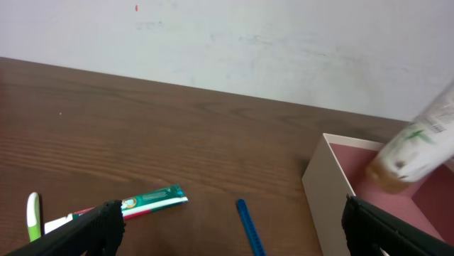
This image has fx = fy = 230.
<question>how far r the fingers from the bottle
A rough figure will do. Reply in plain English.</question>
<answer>Looks like 0.26 metres.</answer>
